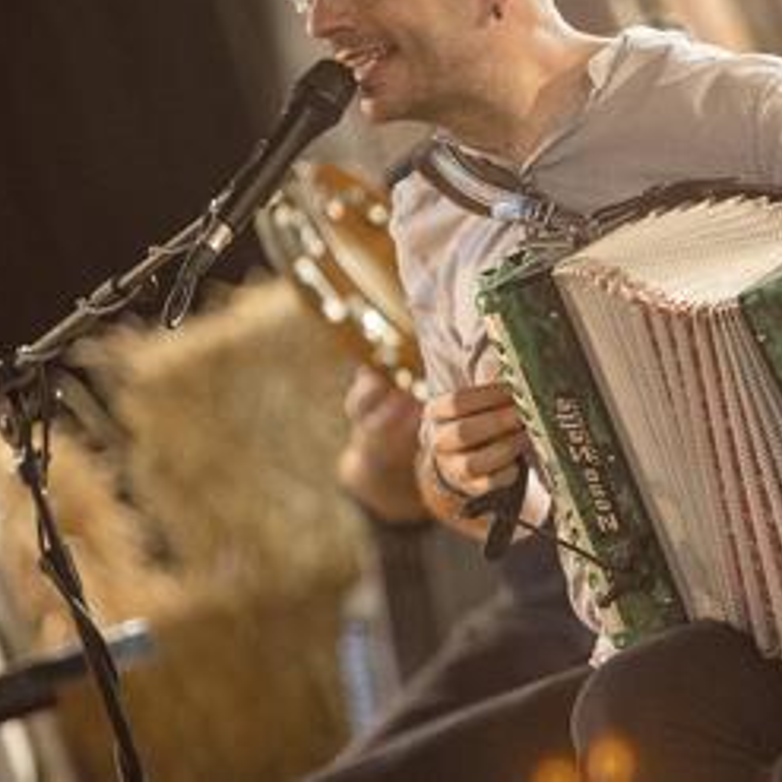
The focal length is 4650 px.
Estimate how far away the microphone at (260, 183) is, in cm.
443.4
